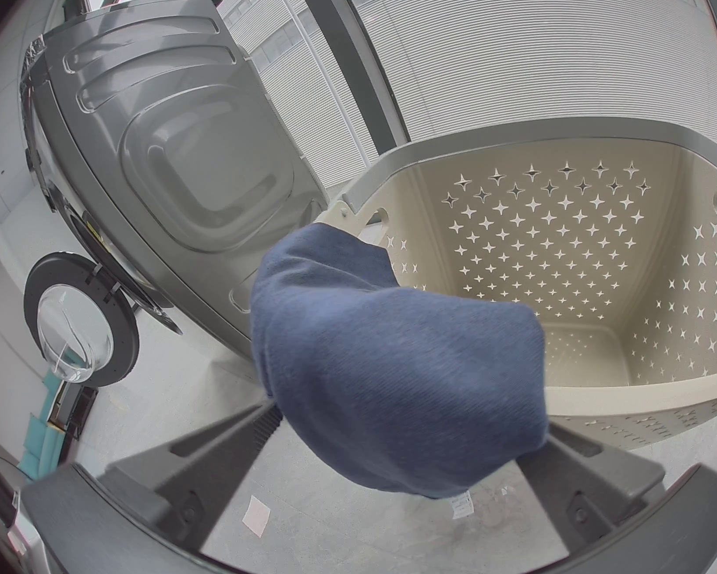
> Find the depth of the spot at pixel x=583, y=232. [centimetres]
18.7 cm
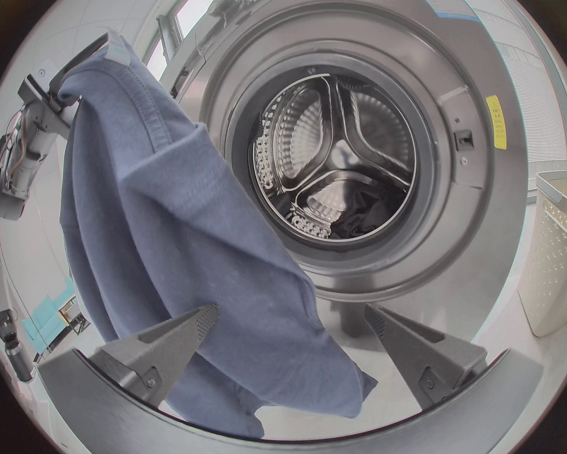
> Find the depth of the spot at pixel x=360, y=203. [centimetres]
30.9 cm
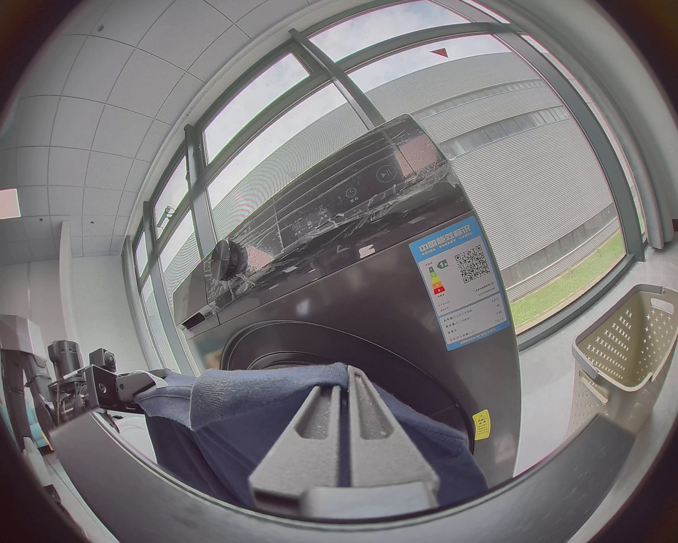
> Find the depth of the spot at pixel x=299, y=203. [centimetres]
19.1 cm
